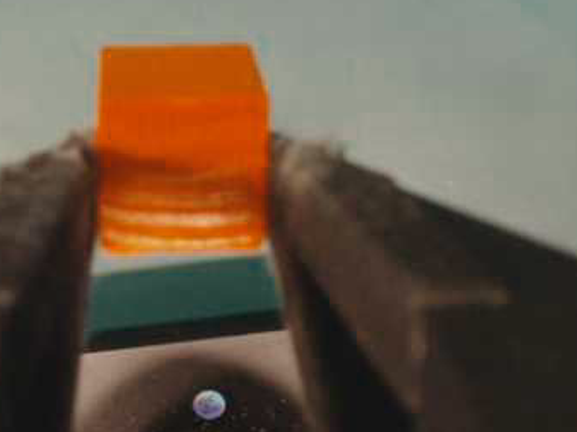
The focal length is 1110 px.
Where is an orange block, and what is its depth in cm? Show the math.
Location: (176, 139)
Opposite edges: (180, 45), (183, 255)
Apparent span = sqrt((183 - 180)^2 + (255 - 45)^2) = 210 px
Real span: about 2.9 cm
Distance from the camera = focal length * real span / apparent span = 1110 * 2.9 / 210 = 15.3 cm
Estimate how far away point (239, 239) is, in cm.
14.4
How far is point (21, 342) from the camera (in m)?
0.10
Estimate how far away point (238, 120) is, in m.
0.14
